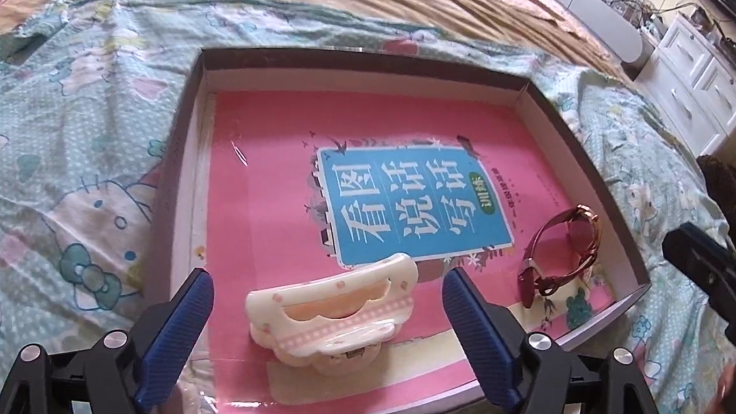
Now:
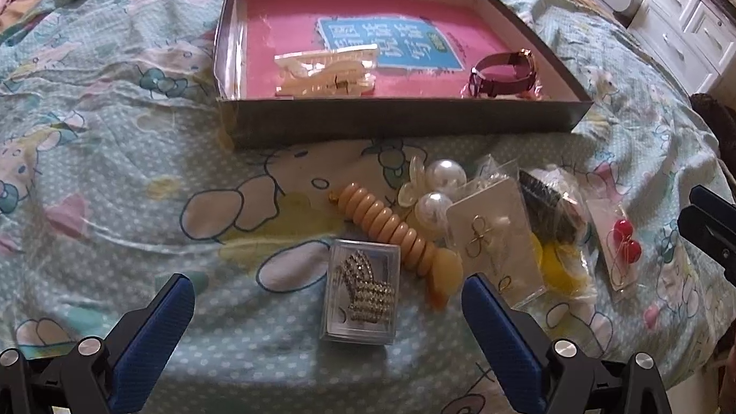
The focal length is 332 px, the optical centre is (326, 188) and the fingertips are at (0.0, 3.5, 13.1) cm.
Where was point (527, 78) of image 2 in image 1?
[588, 261]
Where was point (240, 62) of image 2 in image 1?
[196, 248]
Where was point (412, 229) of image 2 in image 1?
out of view
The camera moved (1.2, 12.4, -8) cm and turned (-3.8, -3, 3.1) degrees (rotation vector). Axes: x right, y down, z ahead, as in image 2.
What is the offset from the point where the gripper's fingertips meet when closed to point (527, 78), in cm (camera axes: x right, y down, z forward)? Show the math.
Match in image 1: (588, 261)
Lens distortion: too large to triangulate
Estimated depth ≈ 24.1 cm
Right of the camera ≈ 17.7 cm
Down from the camera ≈ -9.7 cm
From the fingertips = (right, down, depth) - fingertips = (17.7, -9.7, 24.1) - (0.0, 3.5, 13.1) = (17.7, -13.2, 11.0) cm
Would closing now pinch that exact spot? no
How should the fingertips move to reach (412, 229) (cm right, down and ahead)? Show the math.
Match in image 1: out of view, so can't triangulate
Estimated depth ≈ 16.0 cm
Right of the camera ≈ 4.3 cm
Down from the camera ≈ 2.0 cm
From the fingertips = (right, down, depth) - fingertips = (4.3, 2.0, 16.0) - (0.0, 3.5, 13.1) = (4.3, -1.5, 2.9) cm
Would closing now pinch that exact spot? no
